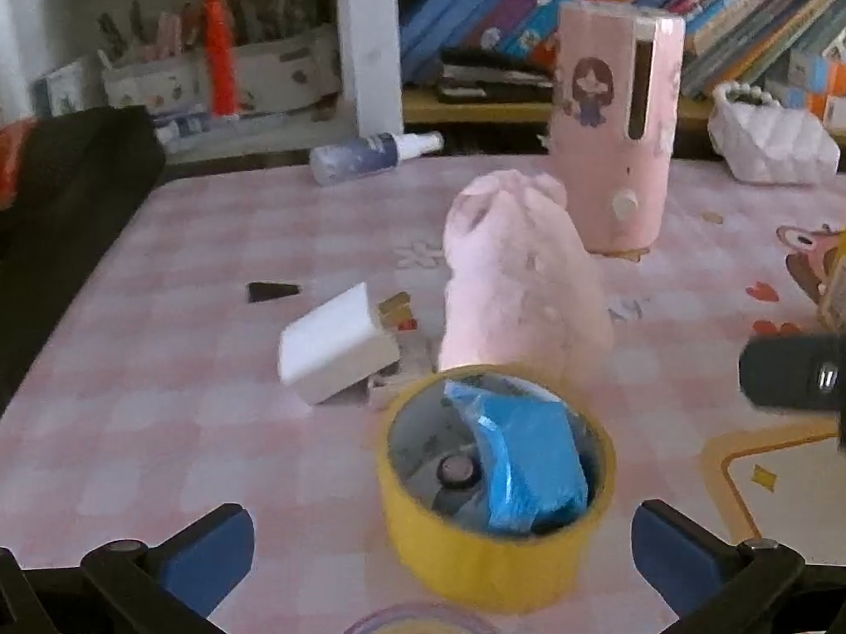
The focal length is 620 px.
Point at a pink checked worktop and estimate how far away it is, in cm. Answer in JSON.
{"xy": [178, 385], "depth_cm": 30.9}
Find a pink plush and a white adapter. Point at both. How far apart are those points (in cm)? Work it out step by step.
Pink plush: pixel (519, 285), depth ≈ 25.2 cm
White adapter: pixel (340, 352), depth ≈ 27.9 cm
Gap in the image plane ≈ 8.2 cm
Depth gap = 27.9 - 25.2 = 2.7 cm
Distance = √(gap in the image plane² + depth gap²) = √(8.2² + 2.7²) = 8.6 cm
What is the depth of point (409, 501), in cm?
20.1
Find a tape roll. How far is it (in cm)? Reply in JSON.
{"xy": [496, 493], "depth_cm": 19.3}
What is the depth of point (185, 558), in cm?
10.0
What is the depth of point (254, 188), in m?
0.505
